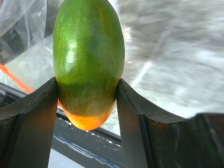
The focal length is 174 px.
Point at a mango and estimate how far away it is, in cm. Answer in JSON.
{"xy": [88, 44], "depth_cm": 11.1}
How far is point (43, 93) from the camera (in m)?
0.106
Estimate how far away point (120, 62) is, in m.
0.129
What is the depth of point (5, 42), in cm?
24.2
